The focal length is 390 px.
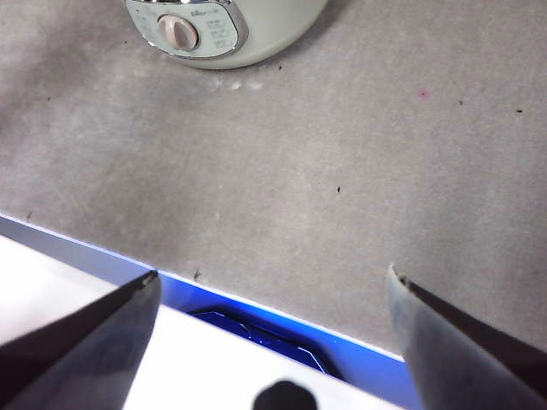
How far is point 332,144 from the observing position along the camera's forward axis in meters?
0.398

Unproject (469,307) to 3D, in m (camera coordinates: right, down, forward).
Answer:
(0.162, 0.085, 0.322)

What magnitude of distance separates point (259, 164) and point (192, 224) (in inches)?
3.66

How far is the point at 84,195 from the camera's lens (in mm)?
438

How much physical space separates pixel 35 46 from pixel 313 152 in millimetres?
422

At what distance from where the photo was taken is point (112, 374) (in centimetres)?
9.8

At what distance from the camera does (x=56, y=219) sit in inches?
17.09

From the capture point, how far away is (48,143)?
47.4 cm

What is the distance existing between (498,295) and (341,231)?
0.139 meters

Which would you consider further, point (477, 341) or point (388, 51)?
point (388, 51)

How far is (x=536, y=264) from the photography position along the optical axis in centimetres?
32.2

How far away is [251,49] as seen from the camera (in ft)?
1.321

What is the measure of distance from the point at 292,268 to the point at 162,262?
0.132 m

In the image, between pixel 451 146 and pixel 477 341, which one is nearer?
pixel 477 341

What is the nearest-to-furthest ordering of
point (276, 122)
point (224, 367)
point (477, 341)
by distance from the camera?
1. point (477, 341)
2. point (224, 367)
3. point (276, 122)

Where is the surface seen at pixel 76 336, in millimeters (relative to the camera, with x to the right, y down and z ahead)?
(-42, 28, 85)

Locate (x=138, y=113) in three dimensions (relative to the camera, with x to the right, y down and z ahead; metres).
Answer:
(-0.158, -0.108, 0.463)

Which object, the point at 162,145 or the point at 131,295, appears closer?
the point at 131,295

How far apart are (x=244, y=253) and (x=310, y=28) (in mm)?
271

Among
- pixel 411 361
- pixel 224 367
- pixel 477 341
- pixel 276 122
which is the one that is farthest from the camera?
pixel 276 122

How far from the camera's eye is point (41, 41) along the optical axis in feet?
1.767

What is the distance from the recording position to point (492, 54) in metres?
0.393

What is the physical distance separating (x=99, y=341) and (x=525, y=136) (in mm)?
394
